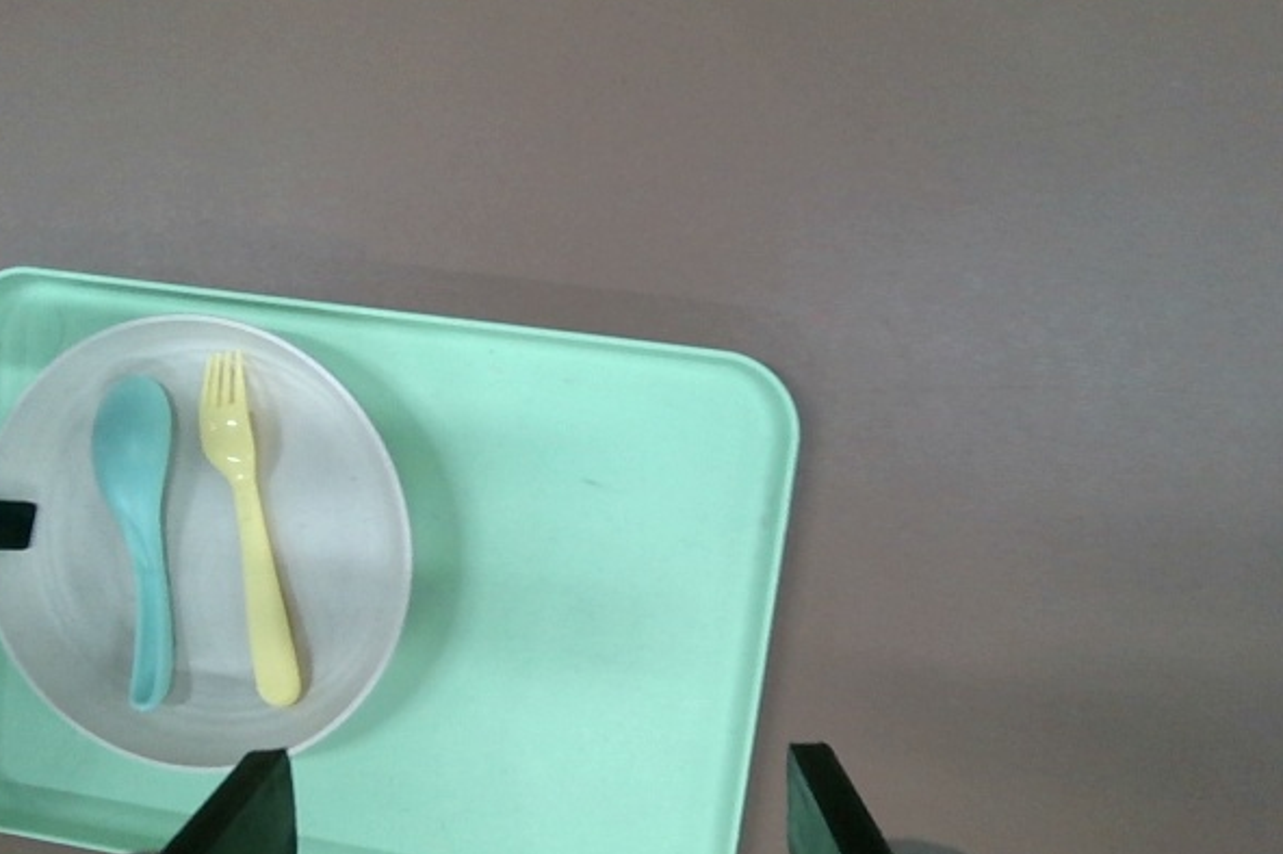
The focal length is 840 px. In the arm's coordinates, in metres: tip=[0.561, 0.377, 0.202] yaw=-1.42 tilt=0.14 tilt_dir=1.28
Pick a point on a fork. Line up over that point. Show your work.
Fork: at (250, 542)
Spot straight below the gripper: (627, 569)
Error right in the image ~ -0.165 m
Error up in the image ~ 0.013 m
Image right, in the arm's axes = (cos(yaw), sin(yaw)) = (cos(-1.42), sin(-1.42)) = (0.150, -0.989)
Image up, in the arm's axes = (-sin(yaw), cos(yaw)) = (0.989, 0.150)
Move = error right * image right + error up * image up = -0.165 * (0.150, -0.989) + 0.013 * (0.989, 0.150) = (-0.012, 0.165) m
Goal = tip + move = (0.561, 0.377) + (-0.012, 0.165) = (0.549, 0.542) m
Length of the move = sqrt((-0.012)**2 + 0.165**2) = 0.165 m
Lined up to begin with (within 0.02 m)? 0.165 >= 0.02, so no
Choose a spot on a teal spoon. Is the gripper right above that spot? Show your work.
Teal spoon: at (137, 519)
Spot straight below the gripper: (627, 569)
Error right in the image ~ -0.213 m
Error up in the image ~ 0.024 m
Image right, in the arm's axes = (cos(yaw), sin(yaw)) = (cos(-1.42), sin(-1.42)) = (0.150, -0.989)
Image up, in the arm's axes = (-sin(yaw), cos(yaw)) = (0.989, 0.150)
Move = error right * image right + error up * image up = -0.213 * (0.150, -0.989) + 0.024 * (0.989, 0.150) = (-0.008, 0.214) m
Goal = tip + move = (0.561, 0.377) + (-0.008, 0.214) = (0.553, 0.591) m
Length of the move = sqrt((-0.008)**2 + 0.214**2) = 0.214 m
Lined up (within 0.02 m)? 0.214 >= 0.02, so no
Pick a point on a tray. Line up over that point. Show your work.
Tray: at (592, 584)
Spot straight below the gripper: (627, 569)
Error right in the image ~ -0.016 m
Error up in the image ~ -0.007 m
Image right, in the arm's axes = (cos(yaw), sin(yaw)) = (cos(-1.42), sin(-1.42)) = (0.150, -0.989)
Image up, in the arm's axes = (-sin(yaw), cos(yaw)) = (0.989, 0.150)
Move = error right * image right + error up * image up = -0.016 * (0.150, -0.989) + (-0.007) * (0.989, 0.150) = (-0.009, 0.015) m
Goal = tip + move = (0.561, 0.377) + (-0.009, 0.015) = (0.552, 0.392) m
Length of the move = sqrt((-0.009)**2 + 0.015**2) = 0.017 m
Lined up to begin with (within 0.02 m)? 0.017 < 0.02, so yes
